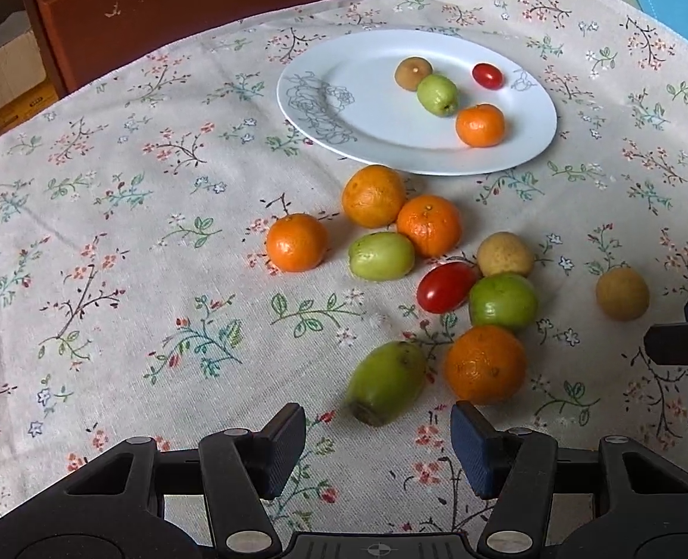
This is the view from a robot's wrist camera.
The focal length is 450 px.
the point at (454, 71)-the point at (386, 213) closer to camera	the point at (386, 213)
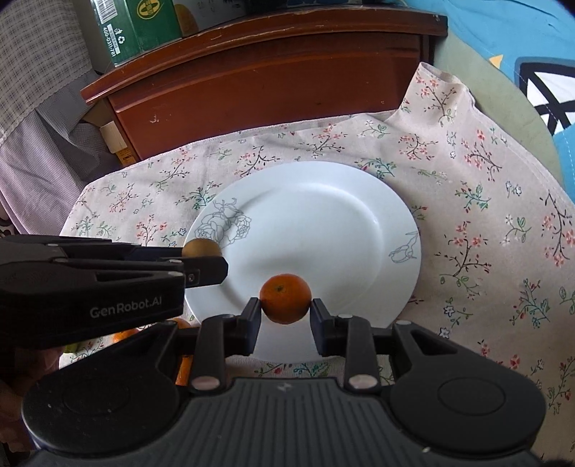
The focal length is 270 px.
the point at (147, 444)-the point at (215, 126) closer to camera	the point at (147, 444)
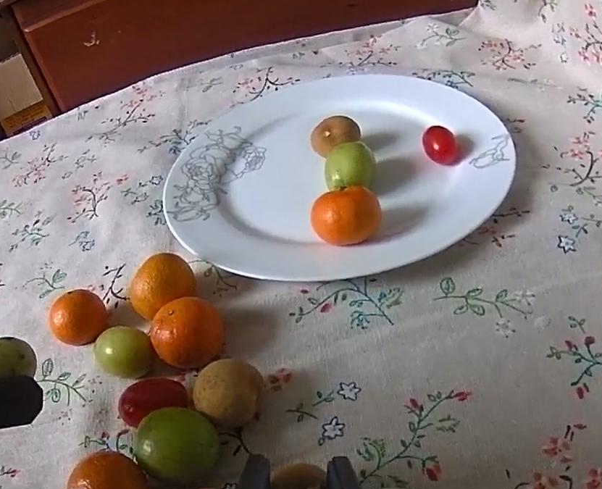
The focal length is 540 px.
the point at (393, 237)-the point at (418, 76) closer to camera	the point at (393, 237)
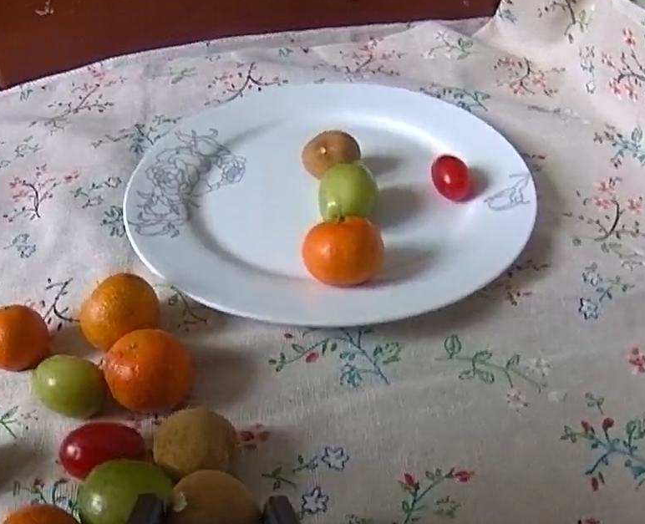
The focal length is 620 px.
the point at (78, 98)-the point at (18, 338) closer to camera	the point at (18, 338)
